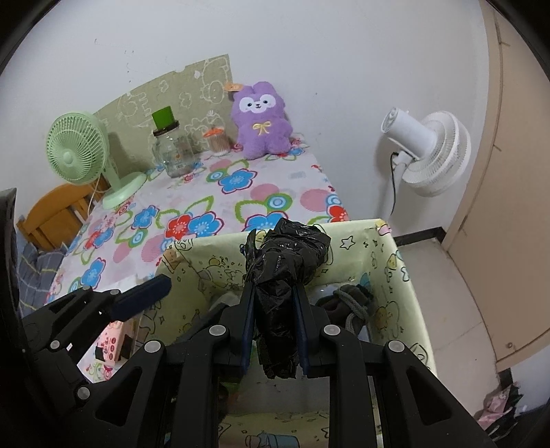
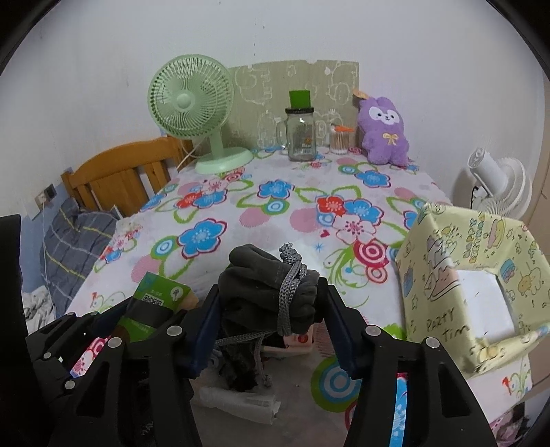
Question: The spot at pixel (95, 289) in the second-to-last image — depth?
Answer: roughly 28.4 centimetres

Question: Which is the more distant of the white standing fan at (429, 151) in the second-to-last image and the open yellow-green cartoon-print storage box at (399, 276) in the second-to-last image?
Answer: the white standing fan

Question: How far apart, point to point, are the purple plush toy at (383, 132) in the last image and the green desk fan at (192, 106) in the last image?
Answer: roughly 46.5 centimetres

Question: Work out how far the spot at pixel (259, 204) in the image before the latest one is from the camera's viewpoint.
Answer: roughly 36.0 centimetres

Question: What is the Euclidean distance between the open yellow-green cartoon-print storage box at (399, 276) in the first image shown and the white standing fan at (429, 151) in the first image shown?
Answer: roughly 53.9 centimetres

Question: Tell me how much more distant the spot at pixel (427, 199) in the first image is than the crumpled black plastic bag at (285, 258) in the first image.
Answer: roughly 73.2 centimetres

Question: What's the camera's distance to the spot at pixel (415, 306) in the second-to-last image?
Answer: roughly 10.7 centimetres

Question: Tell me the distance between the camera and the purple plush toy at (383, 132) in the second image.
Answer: roughly 44.4 centimetres

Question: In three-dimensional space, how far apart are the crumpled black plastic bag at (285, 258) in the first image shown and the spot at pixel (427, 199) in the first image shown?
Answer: roughly 108.0 centimetres

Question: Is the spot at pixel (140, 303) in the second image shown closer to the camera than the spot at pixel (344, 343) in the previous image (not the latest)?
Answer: no

